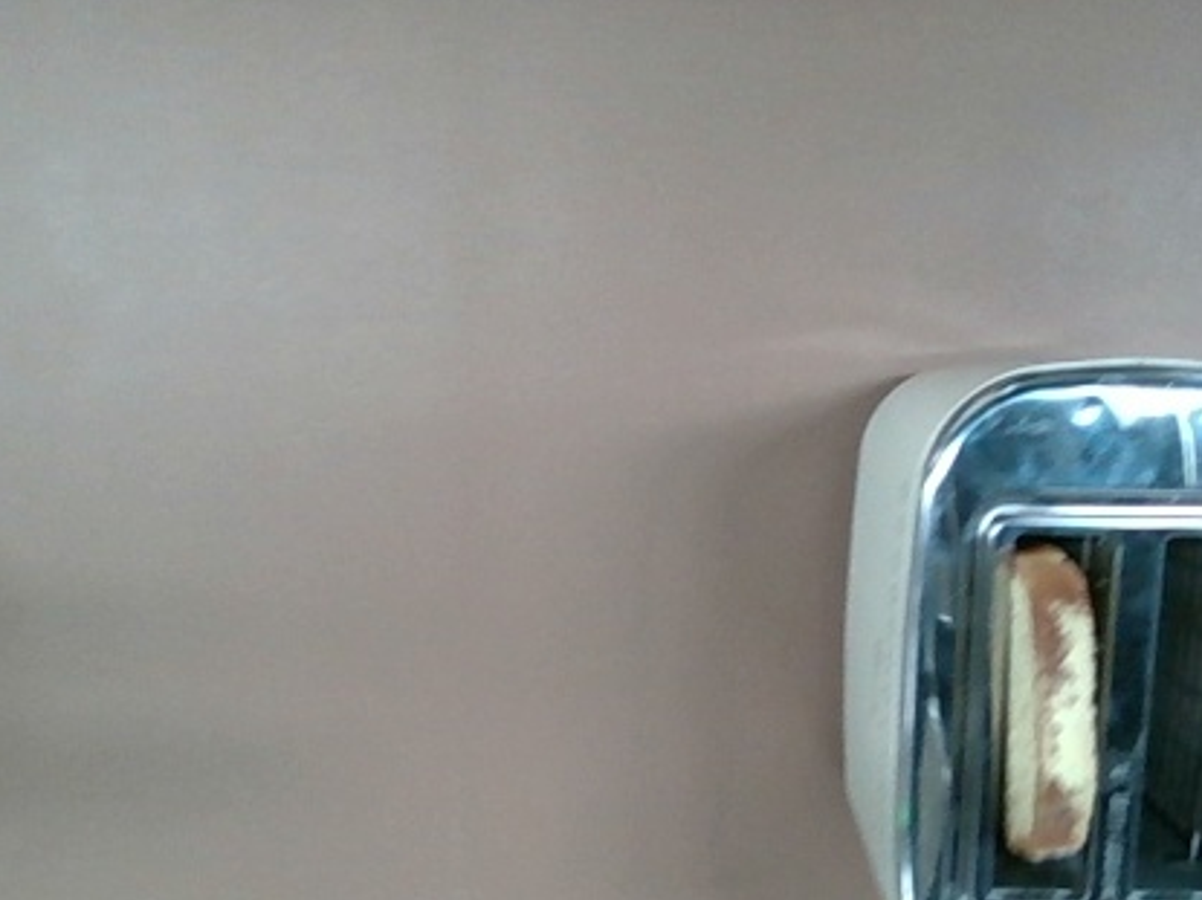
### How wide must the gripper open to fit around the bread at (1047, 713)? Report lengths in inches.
1.3 in.

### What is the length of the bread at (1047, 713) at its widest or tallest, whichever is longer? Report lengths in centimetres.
11.5 cm.

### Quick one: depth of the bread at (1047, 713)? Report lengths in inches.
15.4 in.

